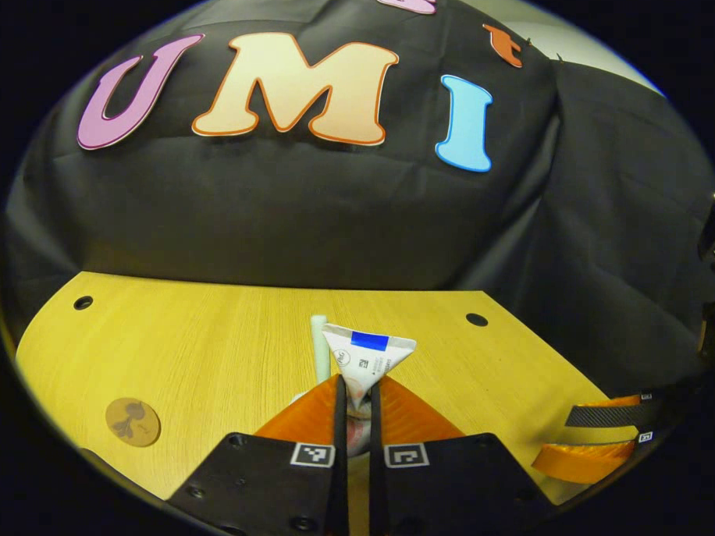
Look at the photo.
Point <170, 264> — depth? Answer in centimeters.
Point <170, 264> sits about 40.0 cm away.
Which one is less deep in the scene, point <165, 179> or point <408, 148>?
Point <165, 179>, it seems.
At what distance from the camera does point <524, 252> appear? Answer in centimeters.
70.3 cm or so.
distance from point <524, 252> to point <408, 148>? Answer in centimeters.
About 57.0 cm apart.
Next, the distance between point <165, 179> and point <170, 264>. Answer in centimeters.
Around 19.1 cm, point to point.
